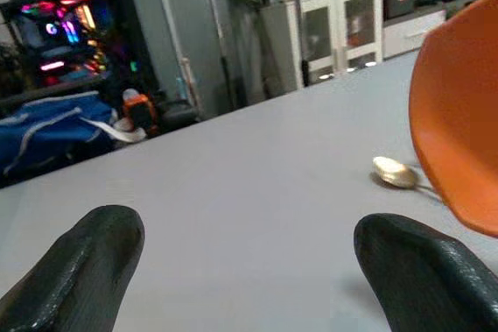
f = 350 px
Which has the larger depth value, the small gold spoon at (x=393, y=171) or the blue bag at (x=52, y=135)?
the blue bag

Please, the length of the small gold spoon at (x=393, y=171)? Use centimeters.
approx. 6 cm

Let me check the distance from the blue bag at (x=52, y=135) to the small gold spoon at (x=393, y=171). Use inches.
approx. 28 in

